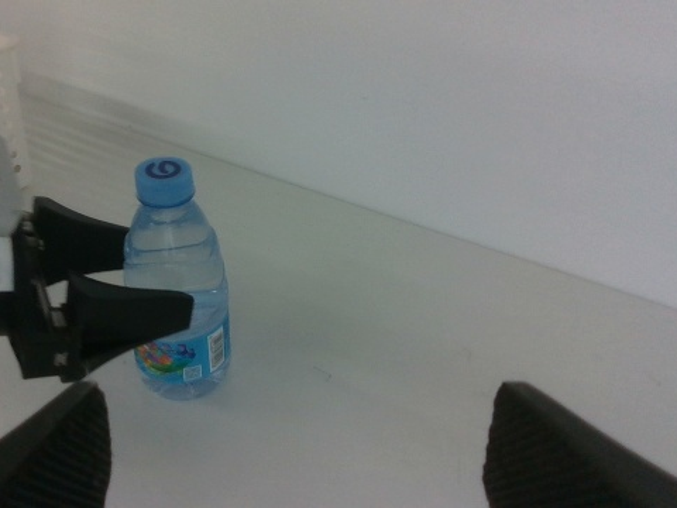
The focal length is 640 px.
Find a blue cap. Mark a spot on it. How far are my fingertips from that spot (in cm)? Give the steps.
Where the fingertips would meet: pixel (303, 423), depth ≈ 11.9 cm
Blue cap: pixel (165, 189), depth ≈ 33.7 cm
Ahead = object depth - fingertip depth = 33.7 - 11.9 = 21.8 cm
Right of the fingertips ≈ -6.1 cm
Down from the fingertips ≈ -6.5 cm
Distance = sqrt(ahead^2 + right^2 + down^2) = sqrt(21.8^2 + (-6.1)^2 + (-6.5)^2) = 23.6 cm
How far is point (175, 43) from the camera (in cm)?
65.5
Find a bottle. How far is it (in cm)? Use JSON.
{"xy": [172, 251], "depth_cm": 35.9}
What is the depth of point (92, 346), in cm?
31.3
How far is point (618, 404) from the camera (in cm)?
43.5
